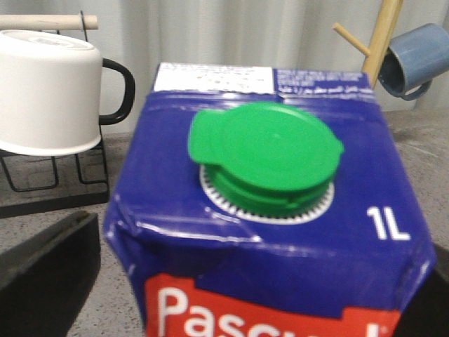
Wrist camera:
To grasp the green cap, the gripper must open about 3 cm.
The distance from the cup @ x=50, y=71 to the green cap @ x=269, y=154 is 25 cm.
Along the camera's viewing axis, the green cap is 7 cm out.
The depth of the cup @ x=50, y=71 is 27 cm.
